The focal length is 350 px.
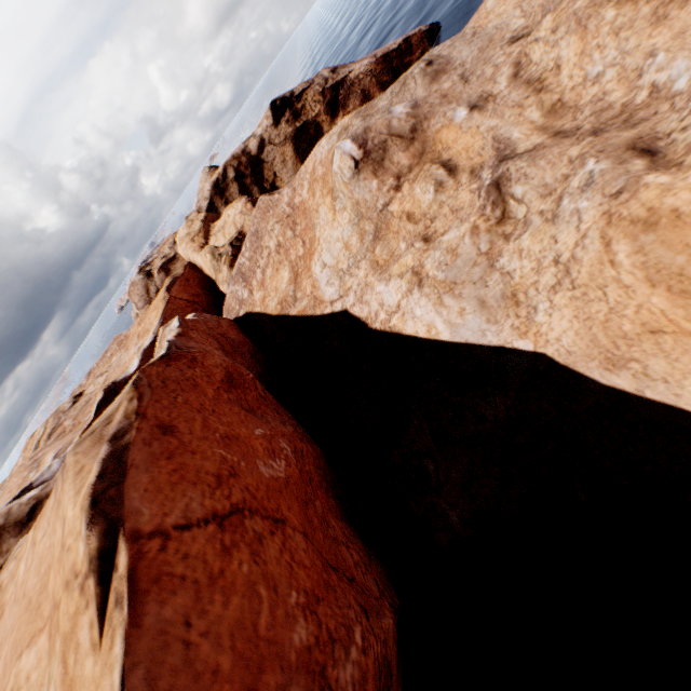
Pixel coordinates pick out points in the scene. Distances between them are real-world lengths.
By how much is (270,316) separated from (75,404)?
2842 centimetres

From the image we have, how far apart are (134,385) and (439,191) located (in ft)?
42.5

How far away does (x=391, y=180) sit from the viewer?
15.8 meters

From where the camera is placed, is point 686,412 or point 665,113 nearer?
point 686,412

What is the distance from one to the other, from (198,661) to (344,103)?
50142 mm

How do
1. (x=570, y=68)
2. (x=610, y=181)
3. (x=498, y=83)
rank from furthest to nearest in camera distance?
(x=498, y=83), (x=570, y=68), (x=610, y=181)

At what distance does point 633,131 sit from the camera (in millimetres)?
9266

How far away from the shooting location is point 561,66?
11.9 meters

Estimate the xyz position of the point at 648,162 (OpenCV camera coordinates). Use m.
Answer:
(7.33, -4.43, 8.37)

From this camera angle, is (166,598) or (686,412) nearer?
(166,598)

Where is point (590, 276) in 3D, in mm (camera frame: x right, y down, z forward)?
(6166, -1729, 8711)

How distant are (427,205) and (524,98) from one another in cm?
481

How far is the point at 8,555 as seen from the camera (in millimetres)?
15992

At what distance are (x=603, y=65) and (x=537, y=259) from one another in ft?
22.1

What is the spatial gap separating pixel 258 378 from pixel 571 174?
53.2 feet

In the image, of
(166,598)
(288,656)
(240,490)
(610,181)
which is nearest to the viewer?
(166,598)

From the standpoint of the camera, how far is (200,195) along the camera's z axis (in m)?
49.1

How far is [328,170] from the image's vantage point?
19.3 meters

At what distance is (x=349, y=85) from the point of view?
41.3 meters

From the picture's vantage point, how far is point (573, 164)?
10.0 metres

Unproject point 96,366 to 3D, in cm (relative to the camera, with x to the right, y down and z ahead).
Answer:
(-4259, 360, 5912)

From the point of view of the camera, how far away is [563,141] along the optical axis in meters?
10.9

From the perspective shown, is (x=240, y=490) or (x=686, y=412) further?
(x=686, y=412)
